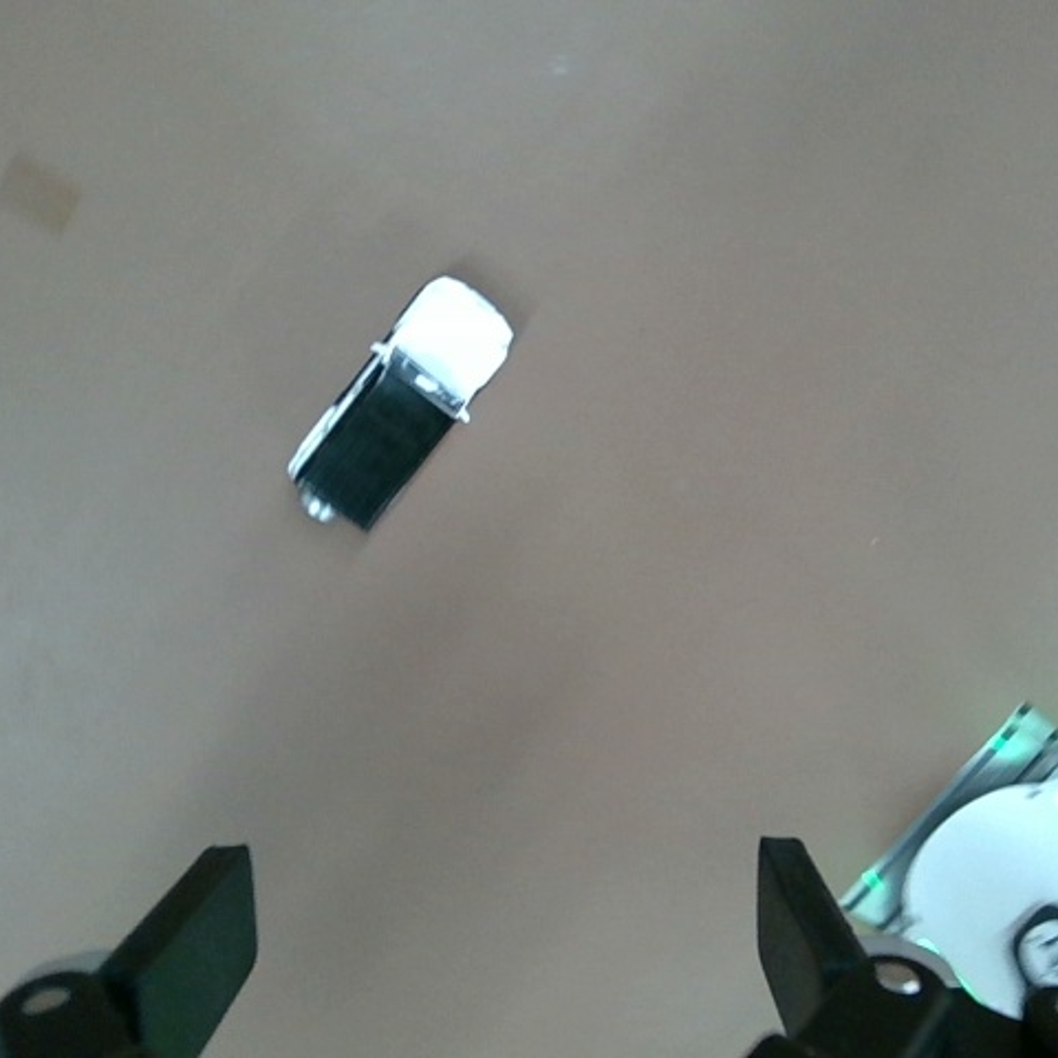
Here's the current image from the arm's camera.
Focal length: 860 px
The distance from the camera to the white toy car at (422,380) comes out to 15.9 inches.
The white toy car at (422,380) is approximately 1.9 inches in width.
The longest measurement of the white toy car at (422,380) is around 5.4 inches.
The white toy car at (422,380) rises 1.6 inches from the floor.
